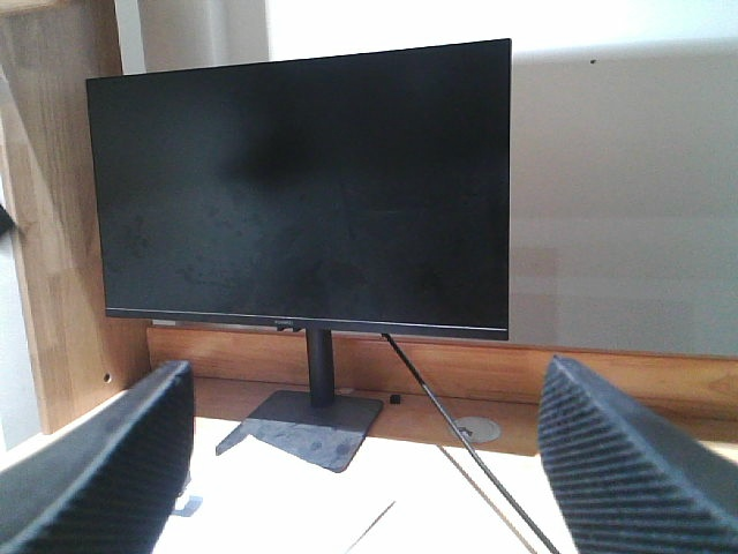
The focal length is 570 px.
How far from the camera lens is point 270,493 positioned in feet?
2.03

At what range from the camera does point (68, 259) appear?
804mm

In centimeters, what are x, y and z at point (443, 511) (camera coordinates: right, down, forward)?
(7.6, 27.2, 59.4)

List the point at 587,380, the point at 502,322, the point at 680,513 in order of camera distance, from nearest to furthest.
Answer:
the point at 680,513 < the point at 587,380 < the point at 502,322

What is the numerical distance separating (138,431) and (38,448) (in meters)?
0.79

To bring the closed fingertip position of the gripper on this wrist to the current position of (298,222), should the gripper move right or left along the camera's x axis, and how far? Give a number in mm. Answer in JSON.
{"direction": "left", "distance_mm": 89}

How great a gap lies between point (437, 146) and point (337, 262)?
0.18 meters

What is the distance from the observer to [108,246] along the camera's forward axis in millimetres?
773

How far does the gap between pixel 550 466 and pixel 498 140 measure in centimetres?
53.1

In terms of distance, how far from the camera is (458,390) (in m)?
0.85

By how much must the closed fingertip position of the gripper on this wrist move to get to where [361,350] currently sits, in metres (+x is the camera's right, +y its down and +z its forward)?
(-0.015, 0.121, 0.757)

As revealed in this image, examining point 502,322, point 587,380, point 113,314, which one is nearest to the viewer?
point 587,380

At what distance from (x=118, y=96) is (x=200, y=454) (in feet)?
1.55

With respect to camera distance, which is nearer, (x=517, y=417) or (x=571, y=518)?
(x=571, y=518)

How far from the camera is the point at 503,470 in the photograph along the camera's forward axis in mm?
668

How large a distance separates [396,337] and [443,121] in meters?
0.37

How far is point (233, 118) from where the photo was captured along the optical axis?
0.69 metres

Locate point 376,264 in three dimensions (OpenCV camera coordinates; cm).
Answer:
(0.7, 1.3, 66.5)

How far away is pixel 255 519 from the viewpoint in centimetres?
57.8

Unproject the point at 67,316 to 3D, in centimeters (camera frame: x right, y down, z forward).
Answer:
(-43.2, 9.0, 80.5)

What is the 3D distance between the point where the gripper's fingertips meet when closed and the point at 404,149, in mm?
539

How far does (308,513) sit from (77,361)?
1.476 feet

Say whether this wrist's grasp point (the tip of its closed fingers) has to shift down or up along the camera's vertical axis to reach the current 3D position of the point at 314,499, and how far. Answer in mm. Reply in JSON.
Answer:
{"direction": "down", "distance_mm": 234}

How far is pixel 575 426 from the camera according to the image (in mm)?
103

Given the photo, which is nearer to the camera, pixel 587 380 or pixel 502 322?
pixel 587 380

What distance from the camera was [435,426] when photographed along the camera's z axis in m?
0.77
